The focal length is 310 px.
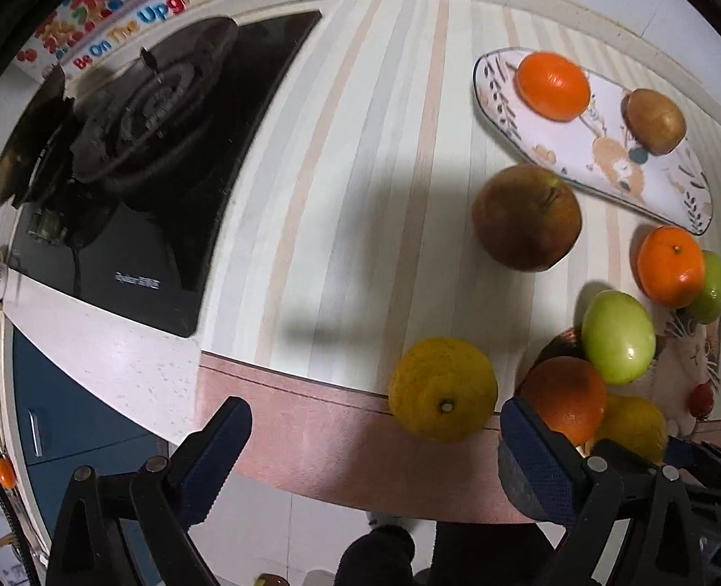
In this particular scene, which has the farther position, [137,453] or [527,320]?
[137,453]

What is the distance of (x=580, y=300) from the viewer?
17.4 cm

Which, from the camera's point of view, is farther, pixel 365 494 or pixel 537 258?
pixel 365 494

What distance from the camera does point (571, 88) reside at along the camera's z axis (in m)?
0.15

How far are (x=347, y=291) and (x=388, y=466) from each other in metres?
0.12

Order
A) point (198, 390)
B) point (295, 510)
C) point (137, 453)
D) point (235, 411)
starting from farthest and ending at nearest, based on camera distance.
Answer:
point (295, 510) > point (137, 453) > point (198, 390) > point (235, 411)

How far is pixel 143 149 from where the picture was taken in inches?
9.10

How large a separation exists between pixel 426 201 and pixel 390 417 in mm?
145

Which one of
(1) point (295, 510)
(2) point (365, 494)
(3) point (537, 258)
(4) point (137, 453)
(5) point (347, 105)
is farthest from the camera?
(1) point (295, 510)

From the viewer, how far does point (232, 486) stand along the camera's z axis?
86.3 cm

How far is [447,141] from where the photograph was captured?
206 mm

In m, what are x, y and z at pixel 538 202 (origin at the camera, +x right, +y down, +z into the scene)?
(0.091, -0.048, 0.134)

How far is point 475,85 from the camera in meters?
0.18

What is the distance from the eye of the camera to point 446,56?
223 millimetres

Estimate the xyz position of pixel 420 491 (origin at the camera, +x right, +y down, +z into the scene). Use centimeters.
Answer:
(3.8, 13.1, 16.9)

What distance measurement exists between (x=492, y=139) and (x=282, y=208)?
17.0 centimetres

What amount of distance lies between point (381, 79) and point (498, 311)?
221mm

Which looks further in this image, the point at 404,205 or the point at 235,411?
the point at 404,205

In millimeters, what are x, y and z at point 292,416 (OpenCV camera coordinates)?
(-46, 82, 189)

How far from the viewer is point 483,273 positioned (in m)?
0.19

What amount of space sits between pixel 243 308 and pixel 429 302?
0.420 feet

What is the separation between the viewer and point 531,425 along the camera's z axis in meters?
0.08

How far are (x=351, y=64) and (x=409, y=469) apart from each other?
13.50 inches
